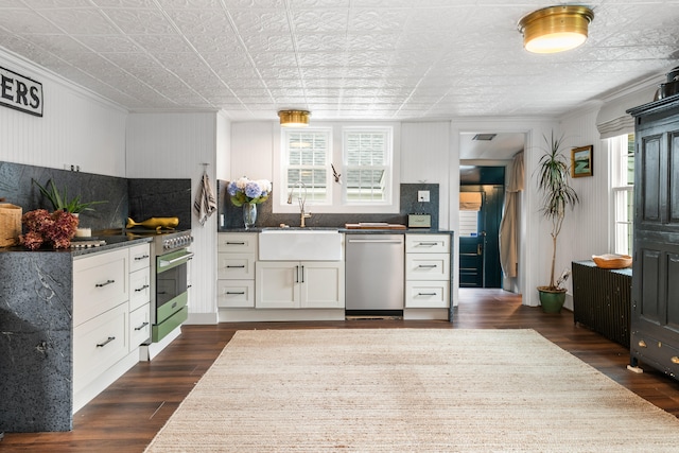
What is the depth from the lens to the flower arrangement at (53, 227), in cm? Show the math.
Opposite edges: (22, 224), (78, 224)
True size parallel to the image plane ≈ 32.0 cm
Size in the image = 78 - 22 = 56 px
Focal length ≈ 470 px
Distance = focal length * true size / size in the image = 470 * 32.0 / 56 = 268.6 cm
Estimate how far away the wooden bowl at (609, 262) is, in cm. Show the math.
Opposite edges: (592, 261), (632, 261)
True size parallel to the image plane ≈ 36.1 cm
Size in the image = 632 - 592 = 40 px
Distance = focal length * true size / size in the image = 470 * 36.1 / 40 = 424.2 cm
